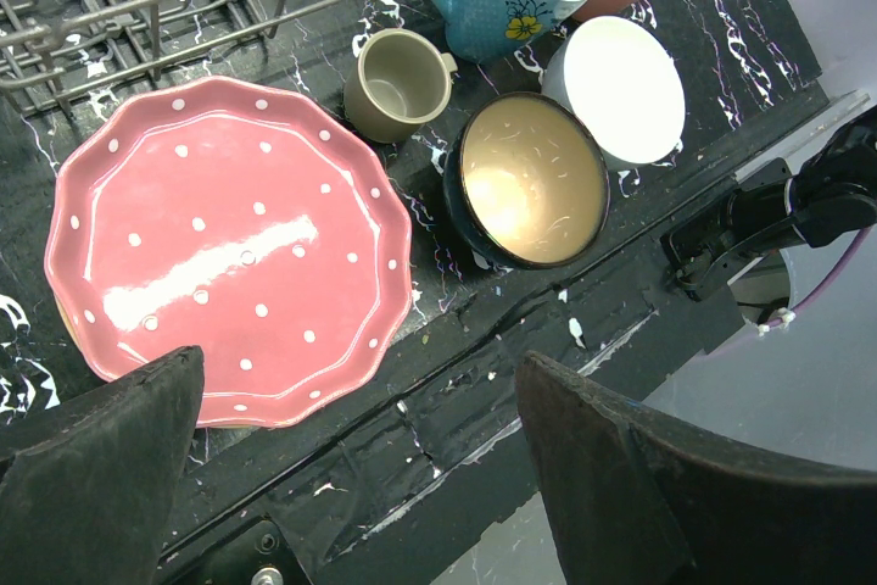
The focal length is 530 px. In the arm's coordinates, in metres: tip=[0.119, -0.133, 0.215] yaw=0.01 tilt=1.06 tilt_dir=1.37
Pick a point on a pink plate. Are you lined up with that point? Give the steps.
Pink plate: pixel (229, 249)
Going straight down, the gripper lands at: (264, 366)
Gap right in the picture ~ -0.021 m
Gap up in the picture ~ 0.065 m
Picture right, in the arm's axes = (cos(yaw), sin(yaw)) = (cos(0.01), sin(0.01)) = (1.000, 0.010)
Picture up, in the arm's axes = (-sin(yaw), cos(yaw)) = (-0.010, 1.000)
Move = gap right * picture right + gap up * picture up = -0.021 * (1.000, 0.010) + 0.065 * (-0.010, 1.000) = (-0.022, 0.065) m
Target = tip + move = (0.119, -0.133) + (-0.022, 0.065) = (0.097, -0.068) m
Length of the move = sqrt((-0.022)**2 + 0.065**2) = 0.069 m
Lined up (within 0.02 m)? 0.069 >= 0.02, so no
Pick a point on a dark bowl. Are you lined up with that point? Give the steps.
Dark bowl: pixel (524, 171)
Going straight down, the gripper lands at: (264, 366)
Gap right in the picture ~ 0.198 m
Gap up in the picture ~ 0.150 m
Picture right, in the arm's axes = (cos(yaw), sin(yaw)) = (cos(0.01), sin(0.01)) = (1.000, 0.010)
Picture up, in the arm's axes = (-sin(yaw), cos(yaw)) = (-0.010, 1.000)
Move = gap right * picture right + gap up * picture up = 0.198 * (1.000, 0.010) + 0.150 * (-0.010, 1.000) = (0.197, 0.152) m
Target = tip + move = (0.119, -0.133) + (0.197, 0.152) = (0.316, 0.019) m
Length of the move = sqrt(0.197**2 + 0.152**2) = 0.249 m
Lined up (within 0.02 m)? 0.249 >= 0.02, so no
